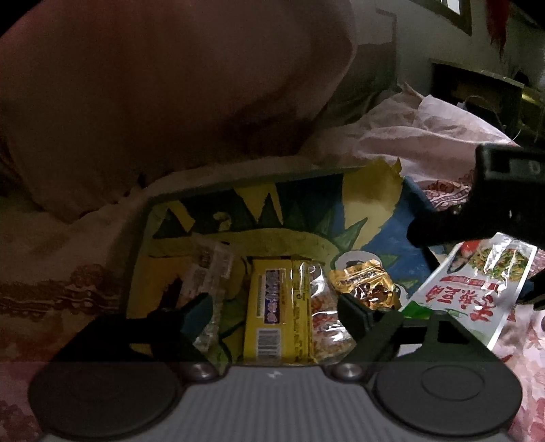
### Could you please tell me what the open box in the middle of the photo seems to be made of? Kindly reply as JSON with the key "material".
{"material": "cardboard"}

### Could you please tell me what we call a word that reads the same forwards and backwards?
A palindrome

### What's the camera depth reading for the point at [323, 104]?
Roughly 447mm

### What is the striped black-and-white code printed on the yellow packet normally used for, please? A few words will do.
Scanning to identify a product

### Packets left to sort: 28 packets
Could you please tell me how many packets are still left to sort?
There are 28 packets left to sort.

### Give me the range from the camera to the spot at [153, 85].
Roughly 387mm

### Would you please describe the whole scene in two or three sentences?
An open box holding several small packets, one of them yellow, sits among soft, pinkish-brown patterned fabric. Dark gripper parts reach into the view from the bottom and the right, and a white and red packet is near the right side. The background is fairly dim, with a brighter area towards the upper right.

